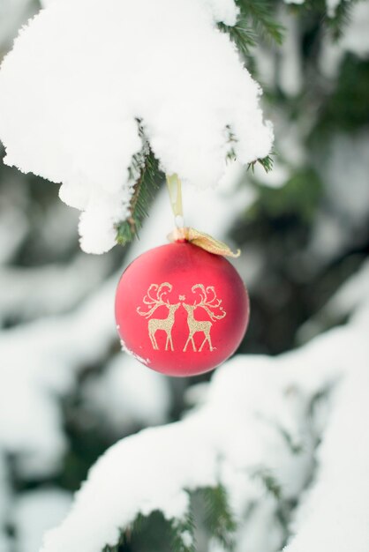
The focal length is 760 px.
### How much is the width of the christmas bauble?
Somewhere near 8.0 cm.

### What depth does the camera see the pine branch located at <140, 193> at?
42.7 cm.

